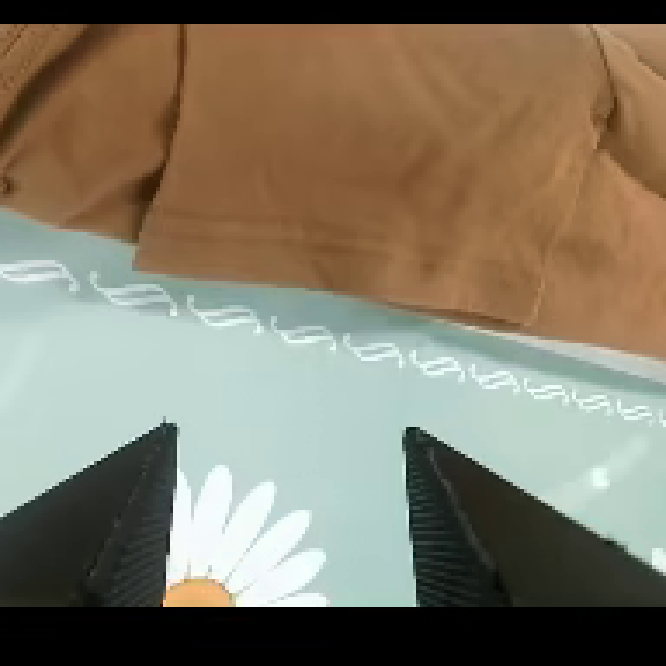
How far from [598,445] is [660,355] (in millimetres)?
54

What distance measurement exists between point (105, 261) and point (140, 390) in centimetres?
4.5

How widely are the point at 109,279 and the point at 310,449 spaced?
0.10 meters

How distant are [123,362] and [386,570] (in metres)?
0.15

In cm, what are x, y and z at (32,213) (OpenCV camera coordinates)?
(-8.6, -3.5, 23.7)

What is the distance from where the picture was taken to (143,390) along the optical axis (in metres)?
0.28

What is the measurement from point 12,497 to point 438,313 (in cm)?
17.2

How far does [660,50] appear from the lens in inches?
15.65

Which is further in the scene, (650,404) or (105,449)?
(650,404)

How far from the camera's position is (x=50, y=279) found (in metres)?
0.26

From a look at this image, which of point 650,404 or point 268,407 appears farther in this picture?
point 650,404

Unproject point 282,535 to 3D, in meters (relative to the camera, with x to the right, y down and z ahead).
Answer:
(-0.019, 0.077, 0.318)

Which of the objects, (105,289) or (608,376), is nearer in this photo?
(105,289)

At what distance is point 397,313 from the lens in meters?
0.34

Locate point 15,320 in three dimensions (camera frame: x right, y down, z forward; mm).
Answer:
(-98, -4, 254)

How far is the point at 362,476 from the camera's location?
0.34 meters

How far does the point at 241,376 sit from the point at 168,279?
4.5 centimetres

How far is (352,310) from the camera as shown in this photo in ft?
1.07

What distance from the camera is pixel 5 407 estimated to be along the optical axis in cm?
25.5

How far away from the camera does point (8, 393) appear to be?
10.04 inches

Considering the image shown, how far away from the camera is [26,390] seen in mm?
258
